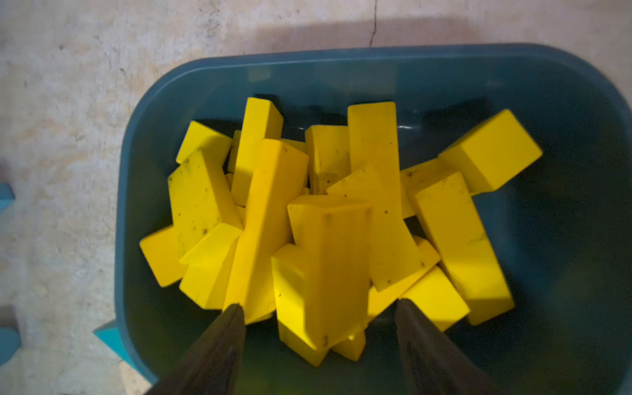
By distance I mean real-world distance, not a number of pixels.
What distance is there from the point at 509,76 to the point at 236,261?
16.4 centimetres

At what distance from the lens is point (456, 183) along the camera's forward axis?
132 millimetres

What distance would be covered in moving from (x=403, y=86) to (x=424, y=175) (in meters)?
0.052

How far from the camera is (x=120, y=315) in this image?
0.117 meters

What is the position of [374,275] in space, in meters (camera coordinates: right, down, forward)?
(0.033, 0.044, 0.129)

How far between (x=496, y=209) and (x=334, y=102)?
13.4cm

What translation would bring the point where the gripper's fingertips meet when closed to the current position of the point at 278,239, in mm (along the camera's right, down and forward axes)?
(-22, -27, 28)

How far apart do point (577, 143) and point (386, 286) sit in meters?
0.114

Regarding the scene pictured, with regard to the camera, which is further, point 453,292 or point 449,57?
point 453,292

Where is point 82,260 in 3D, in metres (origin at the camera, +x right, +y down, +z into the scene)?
(-0.207, 0.055, 0.194)

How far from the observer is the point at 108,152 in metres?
0.195

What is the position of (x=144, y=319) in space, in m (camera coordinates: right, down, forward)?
(-0.100, 0.067, 0.127)

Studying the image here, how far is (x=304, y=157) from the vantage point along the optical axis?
0.436 feet

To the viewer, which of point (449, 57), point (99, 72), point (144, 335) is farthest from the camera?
point (99, 72)

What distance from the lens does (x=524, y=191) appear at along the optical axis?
14.2 centimetres

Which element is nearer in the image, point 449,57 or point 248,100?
point 449,57

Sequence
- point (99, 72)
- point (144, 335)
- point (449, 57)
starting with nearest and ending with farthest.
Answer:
point (449, 57) → point (144, 335) → point (99, 72)

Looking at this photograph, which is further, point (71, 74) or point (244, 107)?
point (71, 74)

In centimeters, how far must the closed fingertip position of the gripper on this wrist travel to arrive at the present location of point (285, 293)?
3.0

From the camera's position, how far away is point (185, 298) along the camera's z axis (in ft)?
0.505

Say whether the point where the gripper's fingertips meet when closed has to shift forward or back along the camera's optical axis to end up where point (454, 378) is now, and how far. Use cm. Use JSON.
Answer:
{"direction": "back", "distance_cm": 3.9}

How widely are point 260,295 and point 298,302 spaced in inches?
0.87

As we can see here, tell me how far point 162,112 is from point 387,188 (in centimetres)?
13.6

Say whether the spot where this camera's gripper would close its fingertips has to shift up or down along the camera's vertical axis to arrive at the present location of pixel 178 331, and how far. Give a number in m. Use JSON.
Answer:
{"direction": "down", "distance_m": 0.031}

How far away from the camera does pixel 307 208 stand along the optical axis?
10.9cm

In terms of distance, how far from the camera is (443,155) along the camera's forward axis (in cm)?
13.8

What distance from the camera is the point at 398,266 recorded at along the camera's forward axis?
128 mm
